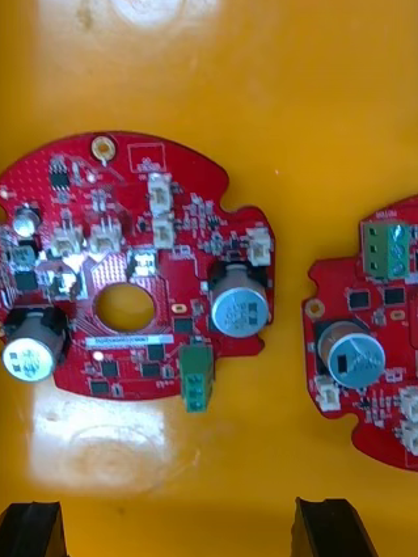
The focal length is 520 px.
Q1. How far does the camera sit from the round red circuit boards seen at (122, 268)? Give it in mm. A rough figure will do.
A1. 151

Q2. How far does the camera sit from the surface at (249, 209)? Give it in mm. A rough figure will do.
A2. 145

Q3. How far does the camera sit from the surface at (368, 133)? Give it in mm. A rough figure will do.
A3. 150

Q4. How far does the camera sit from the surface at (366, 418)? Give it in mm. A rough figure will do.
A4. 167

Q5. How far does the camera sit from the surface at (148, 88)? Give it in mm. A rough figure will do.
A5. 145

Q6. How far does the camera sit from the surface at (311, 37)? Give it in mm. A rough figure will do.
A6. 142

